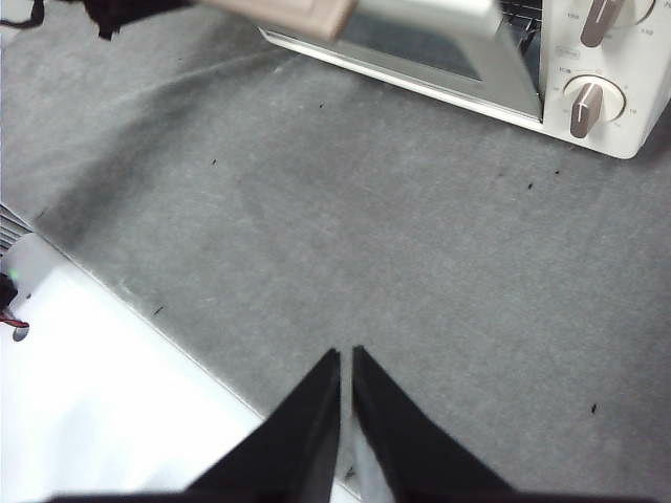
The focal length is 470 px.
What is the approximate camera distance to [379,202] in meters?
0.401

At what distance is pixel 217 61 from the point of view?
54.1cm

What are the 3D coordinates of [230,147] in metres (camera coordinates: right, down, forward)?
(-0.115, -0.105, 0.481)

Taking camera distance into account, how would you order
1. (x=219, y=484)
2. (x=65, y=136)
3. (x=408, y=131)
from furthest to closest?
(x=65, y=136) > (x=408, y=131) > (x=219, y=484)

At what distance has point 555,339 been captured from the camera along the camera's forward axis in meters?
0.317

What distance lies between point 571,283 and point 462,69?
0.579ft

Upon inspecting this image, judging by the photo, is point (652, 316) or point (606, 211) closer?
point (652, 316)

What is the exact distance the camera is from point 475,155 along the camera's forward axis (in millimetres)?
390

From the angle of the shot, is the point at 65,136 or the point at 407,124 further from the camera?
the point at 65,136

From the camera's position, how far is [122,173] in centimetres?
51.4

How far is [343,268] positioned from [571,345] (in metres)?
0.174

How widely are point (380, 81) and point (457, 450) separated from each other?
0.425m

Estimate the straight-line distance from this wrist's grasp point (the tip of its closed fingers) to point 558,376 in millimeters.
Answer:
235

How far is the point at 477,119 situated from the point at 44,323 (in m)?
0.445

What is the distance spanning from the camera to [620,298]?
1.031 feet

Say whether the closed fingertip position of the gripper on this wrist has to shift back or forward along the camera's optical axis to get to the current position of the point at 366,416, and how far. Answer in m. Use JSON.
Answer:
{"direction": "back", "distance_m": 0.034}

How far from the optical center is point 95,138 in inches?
21.69

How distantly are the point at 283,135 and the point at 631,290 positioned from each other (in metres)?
0.323

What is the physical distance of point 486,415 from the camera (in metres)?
0.311

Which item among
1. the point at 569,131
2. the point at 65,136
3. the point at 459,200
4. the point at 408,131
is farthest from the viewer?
the point at 65,136

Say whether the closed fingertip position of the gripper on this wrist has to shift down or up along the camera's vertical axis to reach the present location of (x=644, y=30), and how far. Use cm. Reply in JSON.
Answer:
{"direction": "up", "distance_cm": 13.8}

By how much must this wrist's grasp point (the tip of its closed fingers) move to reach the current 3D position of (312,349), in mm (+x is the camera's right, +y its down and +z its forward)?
(-25, 48, 243)

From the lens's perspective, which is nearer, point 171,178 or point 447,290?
point 447,290

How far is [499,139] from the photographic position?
389mm

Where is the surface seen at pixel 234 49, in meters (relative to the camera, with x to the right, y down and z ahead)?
(-0.125, -0.228, 0.540)

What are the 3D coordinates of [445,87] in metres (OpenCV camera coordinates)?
(0.083, -0.134, 0.388)

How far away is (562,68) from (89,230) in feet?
1.495
